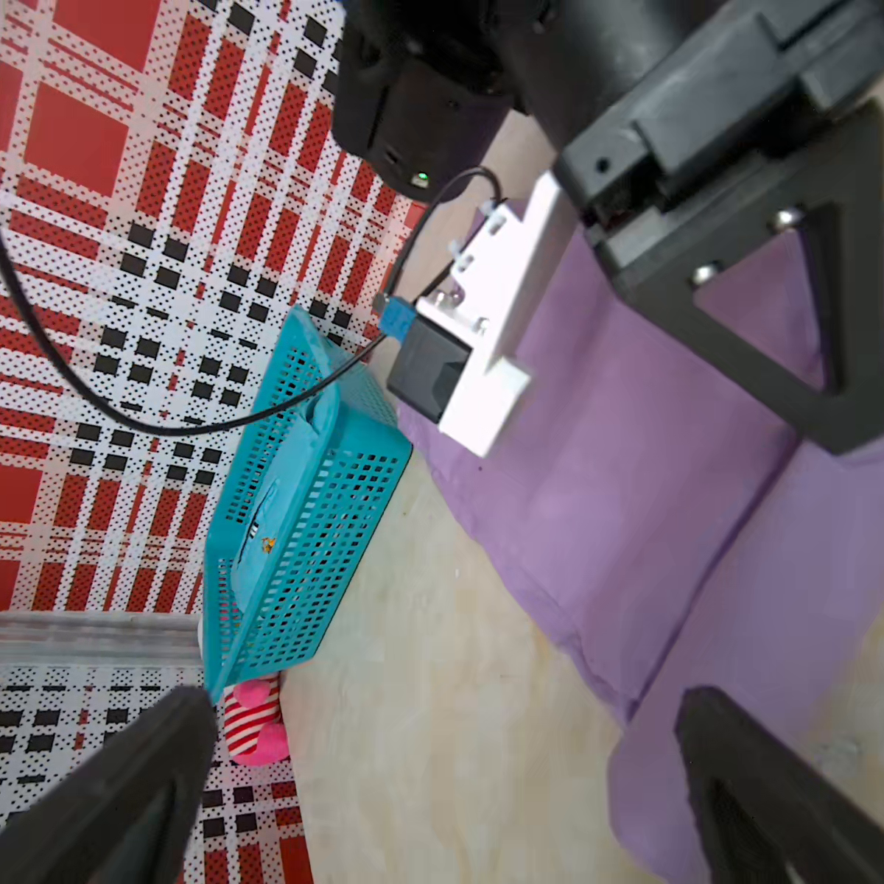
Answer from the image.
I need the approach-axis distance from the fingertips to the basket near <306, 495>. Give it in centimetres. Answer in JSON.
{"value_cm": 28.9}
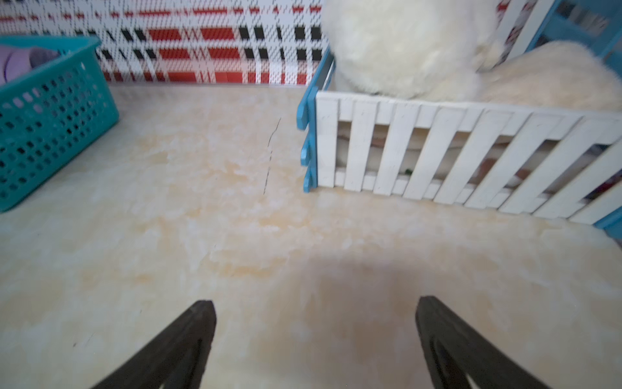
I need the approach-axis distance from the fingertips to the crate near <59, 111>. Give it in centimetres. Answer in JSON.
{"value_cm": 24.2}
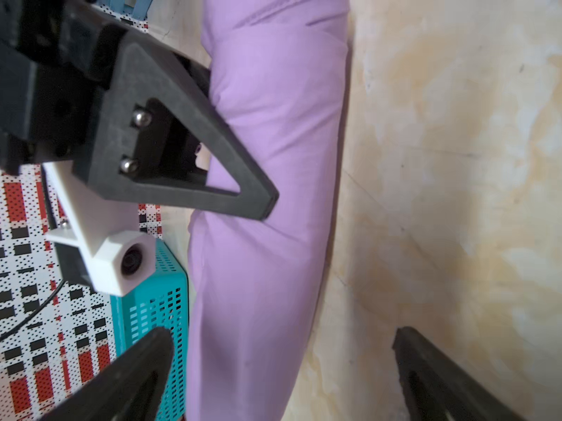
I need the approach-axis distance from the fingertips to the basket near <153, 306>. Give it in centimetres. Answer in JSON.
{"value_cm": 20.7}
